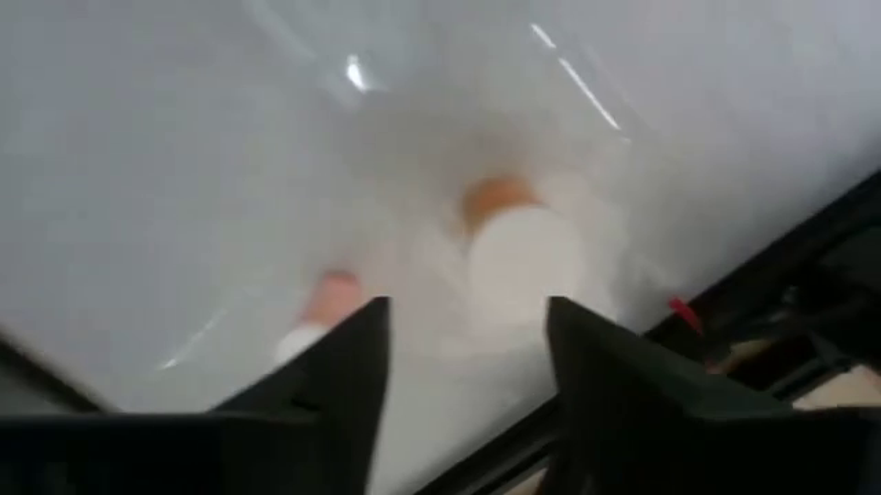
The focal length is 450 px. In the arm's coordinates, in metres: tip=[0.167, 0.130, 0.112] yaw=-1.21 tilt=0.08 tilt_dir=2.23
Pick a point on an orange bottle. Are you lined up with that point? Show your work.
Orange bottle: pixel (516, 255)
Where the gripper would land: (481, 258)
Offset right in the picture ≈ 0.012 m
Offset up in the picture ≈ 0.000 m
Picture right, in the arm's axes = (cos(yaw), sin(yaw)) = (cos(-1.21), sin(-1.21)) = (0.353, -0.936)
Picture up, in the arm's axes = (-sin(yaw), cos(yaw)) = (0.936, 0.353)
Move = offset right × picture right + offset up × picture up = 0.012 × (0.353, -0.936) + 0.000 × (0.936, 0.353) = (0.004, -0.011) m
Target = tip + move = (0.167, 0.130) + (0.004, -0.011) = (0.171, 0.119) m
Length of the move = √(0.004² + (-0.011)²) = 0.012 m
Lined up (within 0.02 m)? 0.012 < 0.02, so yes
